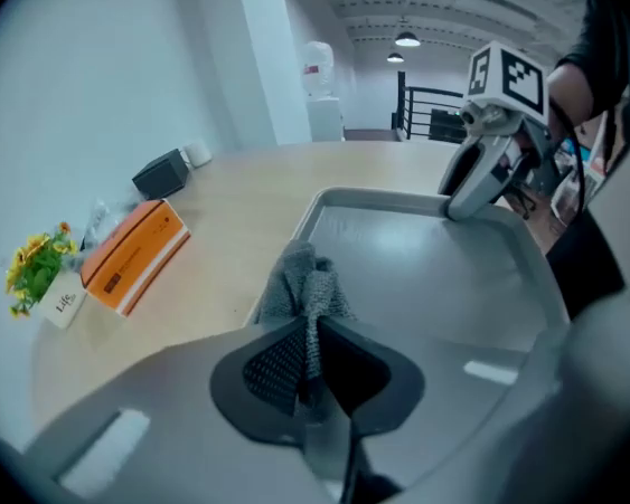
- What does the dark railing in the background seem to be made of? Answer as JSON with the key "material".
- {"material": "metal"}
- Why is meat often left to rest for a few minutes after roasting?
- Resting helps the meat hold on to its juices when it is cut.
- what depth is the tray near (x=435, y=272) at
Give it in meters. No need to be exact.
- 0.13 m
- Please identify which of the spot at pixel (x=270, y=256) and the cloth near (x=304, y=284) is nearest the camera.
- The cloth near (x=304, y=284)
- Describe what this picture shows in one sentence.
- A gripper holds a grey cloth at the edge of a large grey tray on a table, with an orange box and a small pot of yellow flowers to the left and another gripper on the right.
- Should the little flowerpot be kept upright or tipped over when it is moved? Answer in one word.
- Upright
